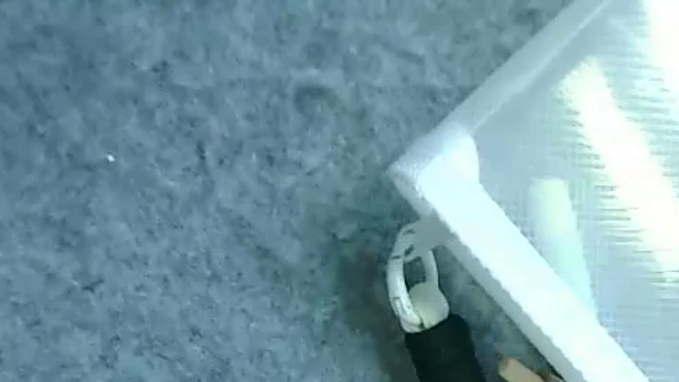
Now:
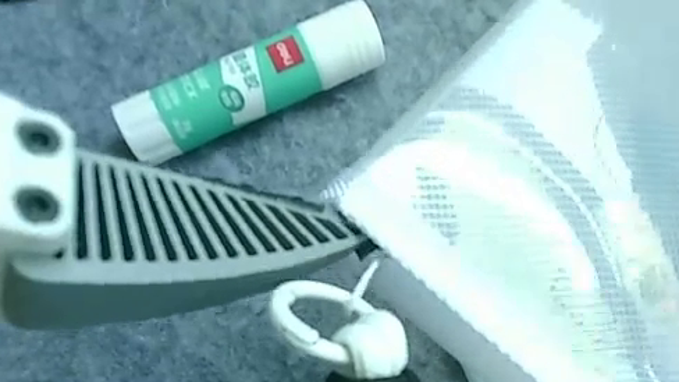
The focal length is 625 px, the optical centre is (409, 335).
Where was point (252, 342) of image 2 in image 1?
[299, 206]
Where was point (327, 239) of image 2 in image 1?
moved
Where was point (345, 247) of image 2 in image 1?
moved
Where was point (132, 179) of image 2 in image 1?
moved
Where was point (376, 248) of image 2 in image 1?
moved
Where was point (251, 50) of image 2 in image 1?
out of view
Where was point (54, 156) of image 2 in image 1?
moved
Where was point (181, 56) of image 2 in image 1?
out of view
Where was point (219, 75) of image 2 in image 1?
out of view
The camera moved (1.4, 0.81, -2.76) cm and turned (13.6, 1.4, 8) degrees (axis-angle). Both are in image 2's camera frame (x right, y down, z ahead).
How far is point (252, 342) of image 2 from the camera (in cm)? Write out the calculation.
In image 1: (299, 206)
Lens distortion: small
With the camera's turn undone = (299, 206) rotated by (-13.6, -1.4, -8) degrees = (279, 373)
Parallax in y = 373 - 342 = 31 px
Pixels from centre = 373 - 335 = 38 px
Depth = (focal length * move down - pixels from centre * move ahead) / parallax = (625 * 0.81 - 38 * (-2.76)) / 31 = (506.25 - (-104.88)) / 31 = 611.13 / 31 = 19.7 cm
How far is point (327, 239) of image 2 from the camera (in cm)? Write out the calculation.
In image 1: it moved, so can't triangulate
Depth by eye ~ 12.5 cm
